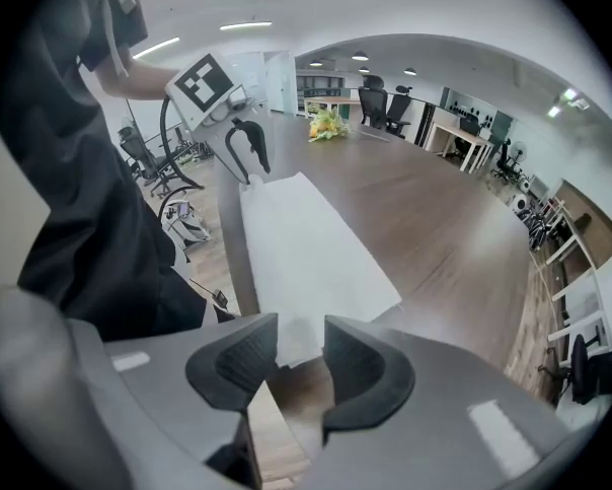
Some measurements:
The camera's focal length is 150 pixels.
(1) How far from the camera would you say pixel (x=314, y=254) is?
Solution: Around 19.6 cm.
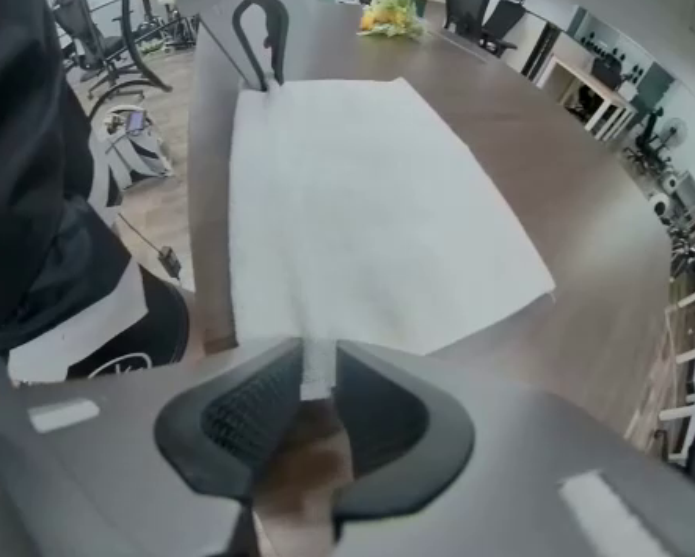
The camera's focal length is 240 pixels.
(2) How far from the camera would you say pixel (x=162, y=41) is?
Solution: Around 135.6 cm.
